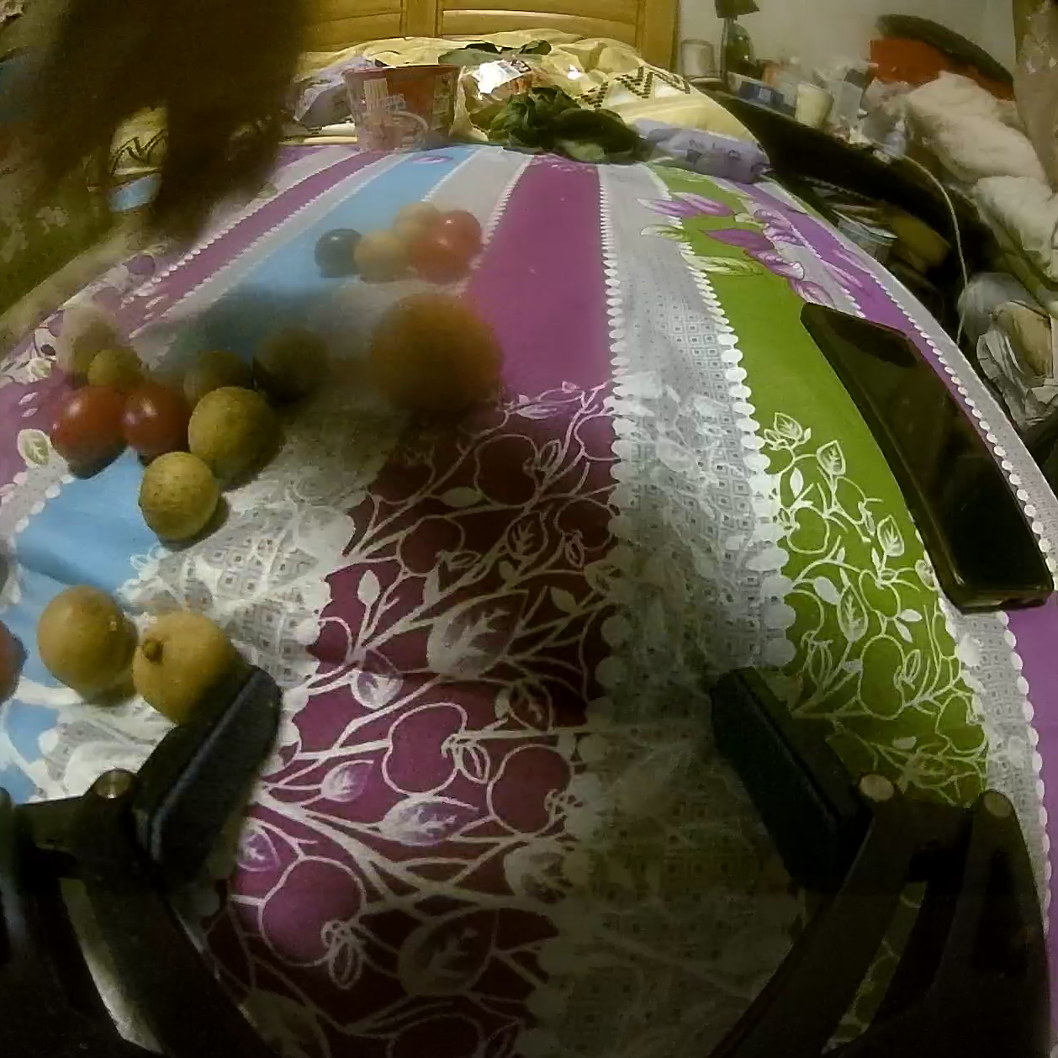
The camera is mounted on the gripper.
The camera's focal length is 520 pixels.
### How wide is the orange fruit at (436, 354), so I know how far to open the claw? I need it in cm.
3.9 cm

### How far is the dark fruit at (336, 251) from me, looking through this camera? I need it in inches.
9.1 in

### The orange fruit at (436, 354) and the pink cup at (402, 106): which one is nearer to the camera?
the orange fruit

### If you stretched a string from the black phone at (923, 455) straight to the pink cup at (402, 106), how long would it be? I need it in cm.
54.2 cm

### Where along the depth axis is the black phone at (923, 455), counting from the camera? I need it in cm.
14.1 cm

